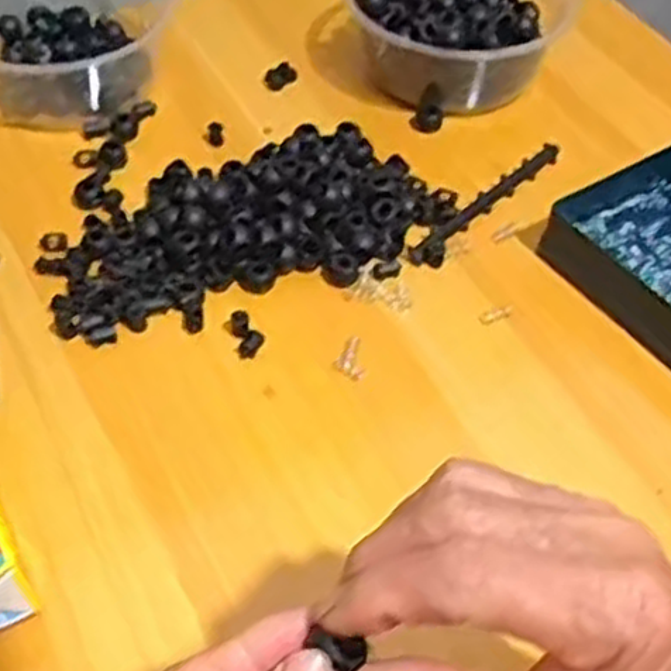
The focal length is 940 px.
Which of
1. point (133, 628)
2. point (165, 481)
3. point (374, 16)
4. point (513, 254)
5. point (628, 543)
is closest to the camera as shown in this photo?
point (628, 543)

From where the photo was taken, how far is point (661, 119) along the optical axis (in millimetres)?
621

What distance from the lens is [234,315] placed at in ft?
1.589

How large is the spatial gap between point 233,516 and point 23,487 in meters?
0.098

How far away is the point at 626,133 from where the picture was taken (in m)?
0.601

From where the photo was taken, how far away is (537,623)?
229 mm

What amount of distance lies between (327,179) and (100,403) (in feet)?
0.614

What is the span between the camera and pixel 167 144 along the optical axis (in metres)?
0.583

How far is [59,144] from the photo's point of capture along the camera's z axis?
0.586 m

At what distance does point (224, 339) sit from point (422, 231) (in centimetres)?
13.1

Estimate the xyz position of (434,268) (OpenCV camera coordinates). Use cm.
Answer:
(5.4, -3.6, 52.3)

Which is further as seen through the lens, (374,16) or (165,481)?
(374,16)

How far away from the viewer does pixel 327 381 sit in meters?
0.470

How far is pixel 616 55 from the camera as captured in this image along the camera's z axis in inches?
27.18

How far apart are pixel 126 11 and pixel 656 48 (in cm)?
36.9

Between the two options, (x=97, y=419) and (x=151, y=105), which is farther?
(x=151, y=105)

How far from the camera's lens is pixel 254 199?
1.721ft

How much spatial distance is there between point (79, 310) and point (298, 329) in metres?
0.114

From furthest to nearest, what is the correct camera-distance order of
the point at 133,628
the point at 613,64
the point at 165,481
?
the point at 613,64
the point at 165,481
the point at 133,628

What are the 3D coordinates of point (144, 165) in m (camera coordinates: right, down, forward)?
(-0.114, -0.099, 0.568)

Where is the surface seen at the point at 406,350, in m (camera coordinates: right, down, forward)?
(0.036, 0.008, 0.483)

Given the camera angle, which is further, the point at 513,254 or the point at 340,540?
the point at 513,254
